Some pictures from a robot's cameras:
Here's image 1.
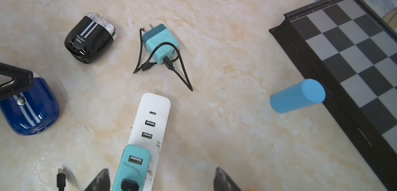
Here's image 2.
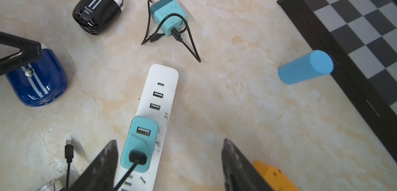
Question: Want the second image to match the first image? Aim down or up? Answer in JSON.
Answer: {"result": "up"}

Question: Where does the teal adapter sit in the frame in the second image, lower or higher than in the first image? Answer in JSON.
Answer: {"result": "higher"}

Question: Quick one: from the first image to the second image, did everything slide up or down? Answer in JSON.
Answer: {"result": "up"}

